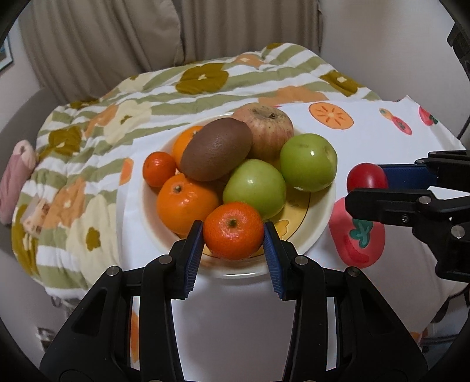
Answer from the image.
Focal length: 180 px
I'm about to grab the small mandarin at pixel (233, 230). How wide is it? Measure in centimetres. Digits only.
3.7

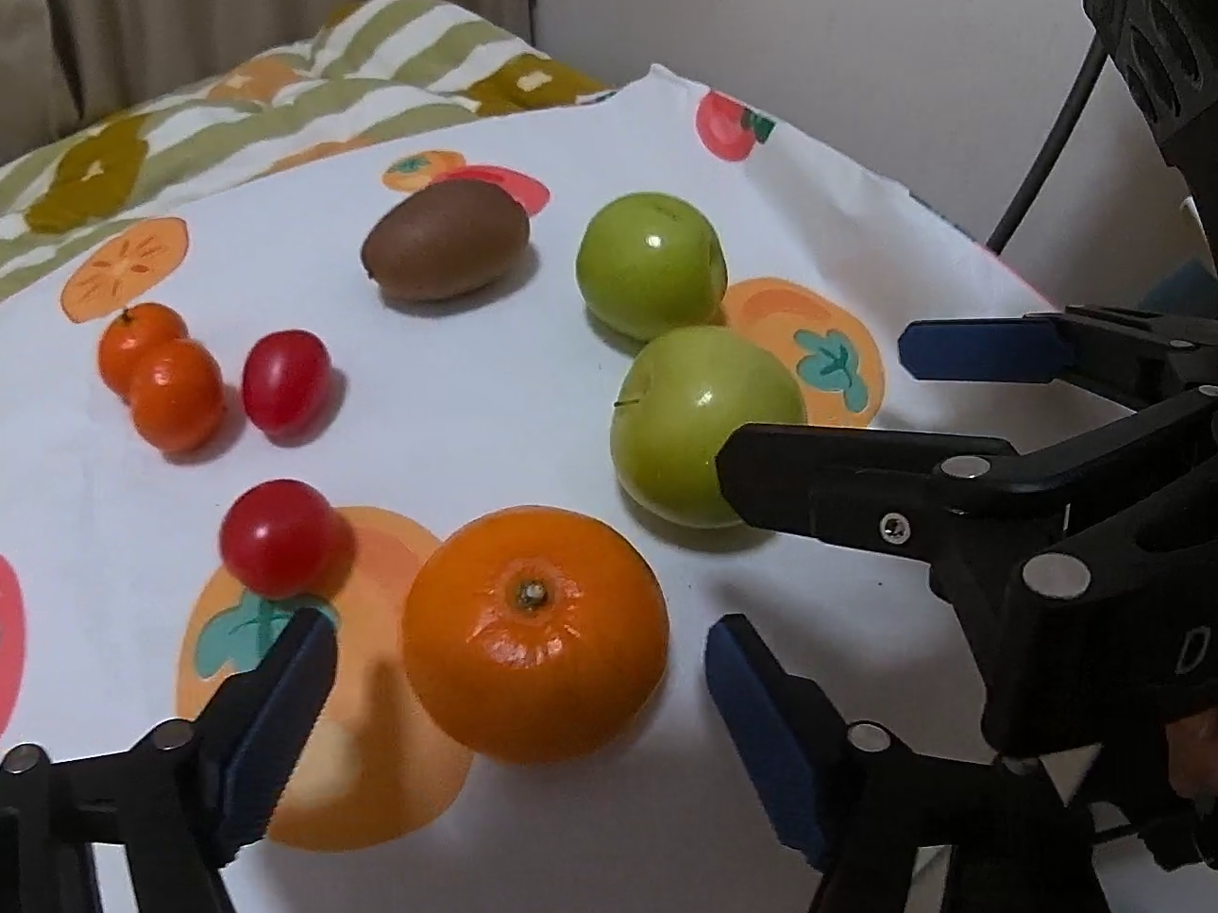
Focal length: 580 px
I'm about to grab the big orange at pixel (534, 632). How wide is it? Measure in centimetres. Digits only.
5.5

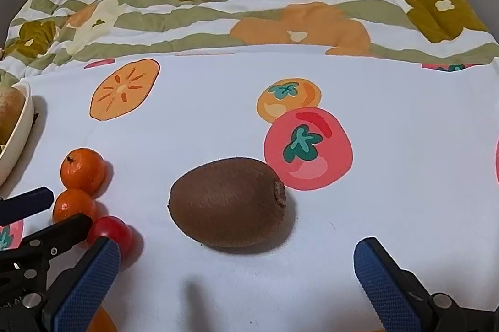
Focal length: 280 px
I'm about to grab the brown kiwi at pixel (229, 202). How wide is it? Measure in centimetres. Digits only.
6.3

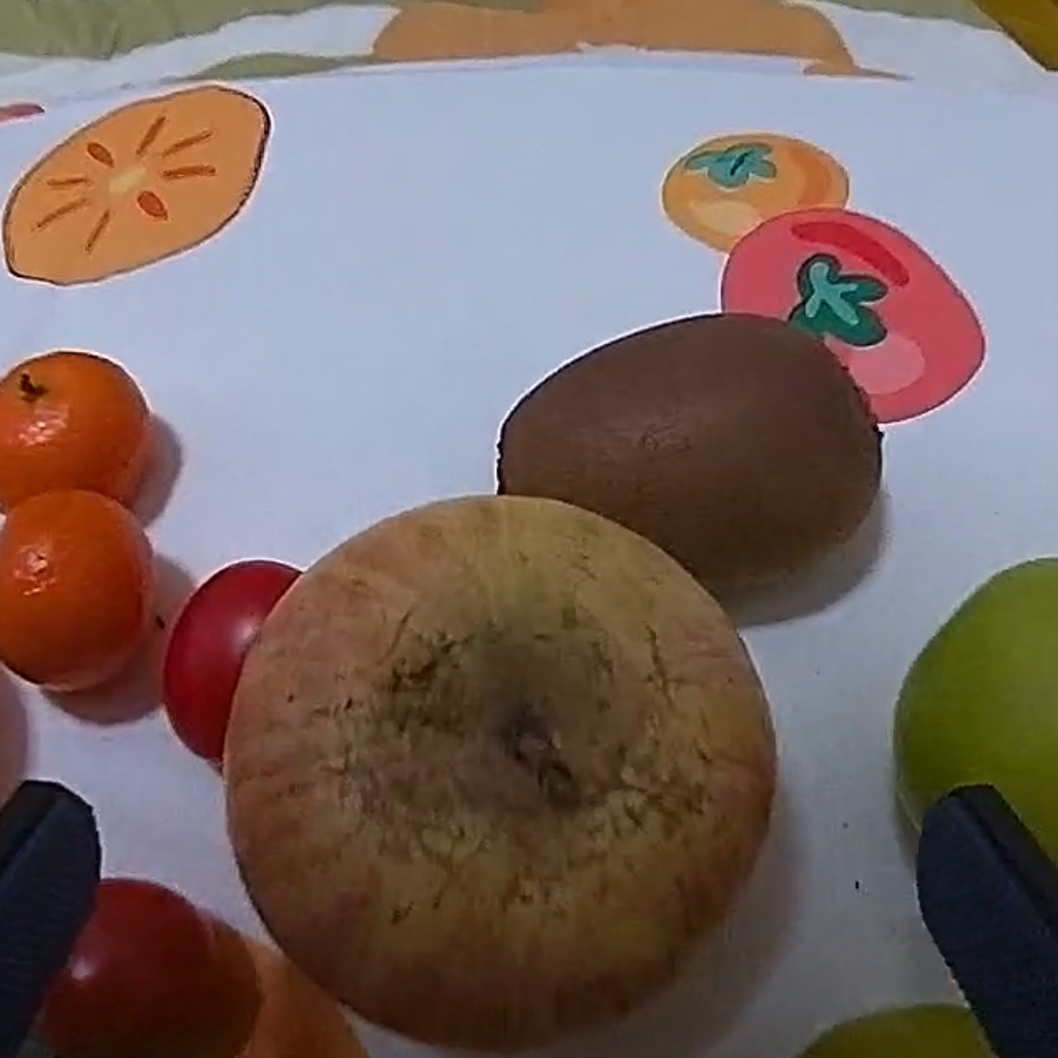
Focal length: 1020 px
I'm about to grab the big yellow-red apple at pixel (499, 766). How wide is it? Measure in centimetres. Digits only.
6.4

